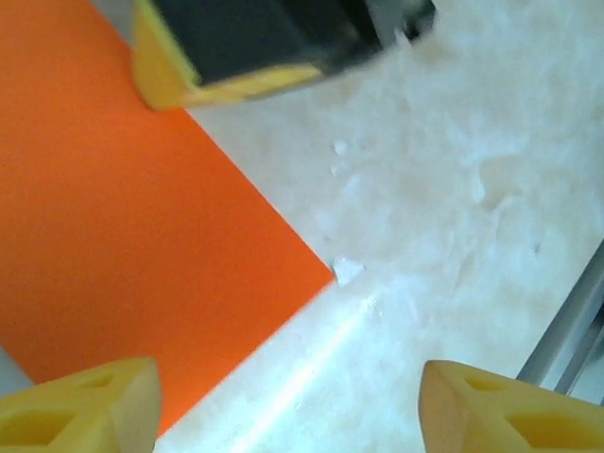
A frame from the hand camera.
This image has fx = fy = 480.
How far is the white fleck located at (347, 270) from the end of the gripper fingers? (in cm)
My estimate: 12.2 cm.

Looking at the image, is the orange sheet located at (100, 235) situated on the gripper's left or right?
My answer: left.

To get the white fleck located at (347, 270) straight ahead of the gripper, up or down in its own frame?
Shift down.

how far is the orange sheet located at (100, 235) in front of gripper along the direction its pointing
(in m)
Still 0.084 m.

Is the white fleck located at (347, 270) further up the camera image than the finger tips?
Yes.

